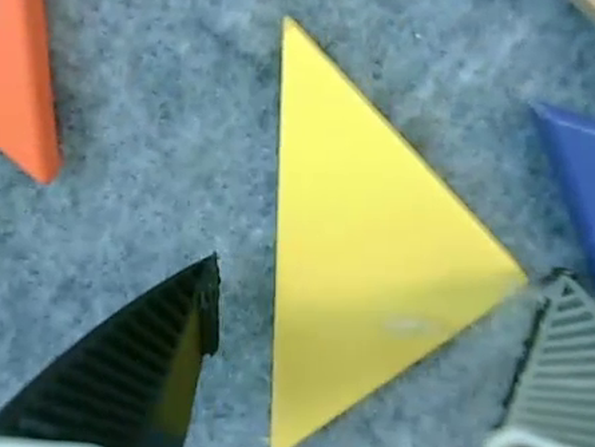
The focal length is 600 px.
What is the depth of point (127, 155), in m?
0.12
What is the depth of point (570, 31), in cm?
10.7
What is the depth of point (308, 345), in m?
0.13
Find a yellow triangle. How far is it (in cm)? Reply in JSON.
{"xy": [389, 268], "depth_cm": 11.9}
